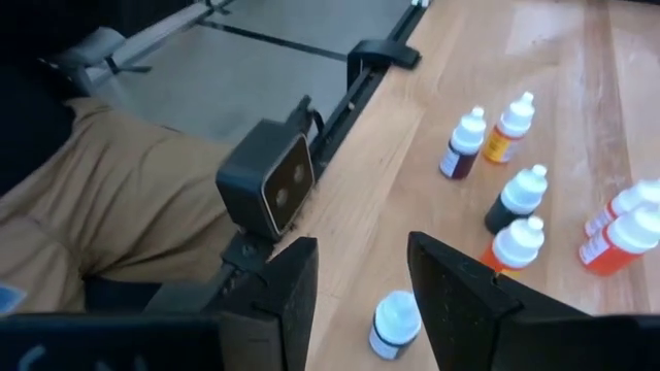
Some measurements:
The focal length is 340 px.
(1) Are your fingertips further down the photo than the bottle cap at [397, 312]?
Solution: No
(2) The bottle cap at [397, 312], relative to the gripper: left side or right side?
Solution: Right
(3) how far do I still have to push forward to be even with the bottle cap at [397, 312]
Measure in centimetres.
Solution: 0.7 centimetres
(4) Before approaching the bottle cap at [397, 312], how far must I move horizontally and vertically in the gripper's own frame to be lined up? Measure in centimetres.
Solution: 1.5 centimetres to the right; 3.5 centimetres down
